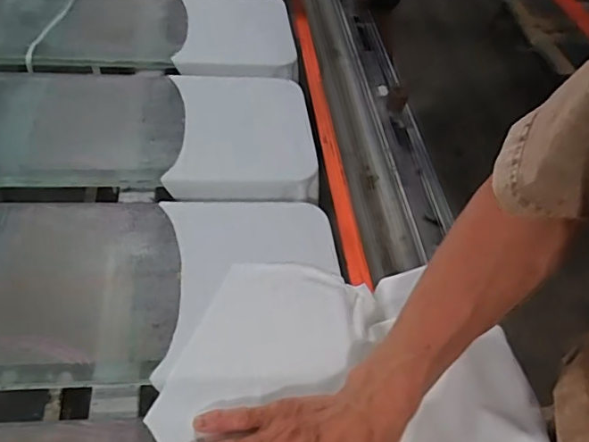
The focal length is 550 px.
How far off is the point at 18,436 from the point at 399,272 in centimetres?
35.9

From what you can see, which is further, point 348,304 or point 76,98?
point 76,98

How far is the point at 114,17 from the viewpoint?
79.5 cm

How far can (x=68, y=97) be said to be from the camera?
2.213 feet

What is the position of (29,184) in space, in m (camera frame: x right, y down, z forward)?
(-0.289, -0.040, 0.582)

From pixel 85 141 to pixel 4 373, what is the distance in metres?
0.279

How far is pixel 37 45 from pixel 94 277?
40.2 centimetres

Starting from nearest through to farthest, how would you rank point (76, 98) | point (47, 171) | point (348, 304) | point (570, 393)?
point (570, 393)
point (348, 304)
point (47, 171)
point (76, 98)

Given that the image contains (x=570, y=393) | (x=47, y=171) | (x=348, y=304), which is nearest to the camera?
(x=570, y=393)

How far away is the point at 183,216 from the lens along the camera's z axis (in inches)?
22.68

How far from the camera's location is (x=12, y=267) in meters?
0.495

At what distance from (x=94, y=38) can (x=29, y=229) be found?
0.357 metres

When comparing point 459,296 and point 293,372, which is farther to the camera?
point 293,372

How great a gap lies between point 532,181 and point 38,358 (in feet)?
1.311

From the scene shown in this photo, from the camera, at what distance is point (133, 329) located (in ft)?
1.572

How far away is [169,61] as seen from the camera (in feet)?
2.481

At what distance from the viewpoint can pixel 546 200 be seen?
368 mm

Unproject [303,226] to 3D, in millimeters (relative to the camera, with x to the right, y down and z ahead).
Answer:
(9, 5, 582)

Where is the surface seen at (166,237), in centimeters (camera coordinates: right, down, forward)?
(-13.0, 1.6, 55.2)

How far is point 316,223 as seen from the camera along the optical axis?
23.03 inches

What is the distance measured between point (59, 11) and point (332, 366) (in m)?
0.666

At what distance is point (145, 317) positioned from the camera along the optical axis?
488 millimetres

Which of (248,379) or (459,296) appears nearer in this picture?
(459,296)
